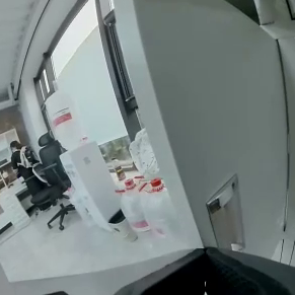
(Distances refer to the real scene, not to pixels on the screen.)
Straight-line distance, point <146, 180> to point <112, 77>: 99 centimetres.
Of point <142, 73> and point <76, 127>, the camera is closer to point <142, 73>.
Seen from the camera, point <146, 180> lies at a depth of 113 centimetres.
